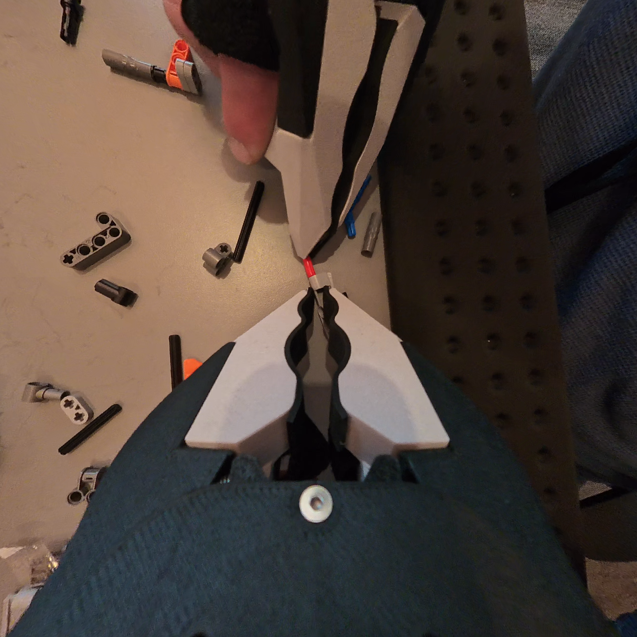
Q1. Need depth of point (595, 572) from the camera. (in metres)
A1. About 0.972 m.

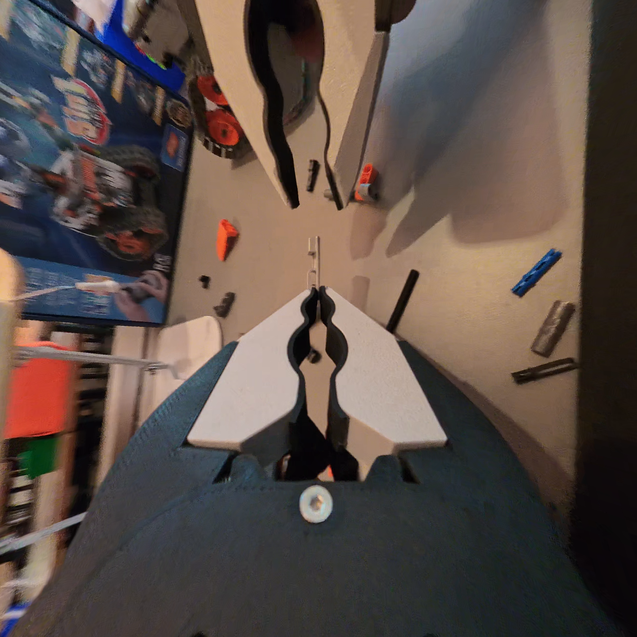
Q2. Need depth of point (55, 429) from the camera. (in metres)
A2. About 1.290 m.

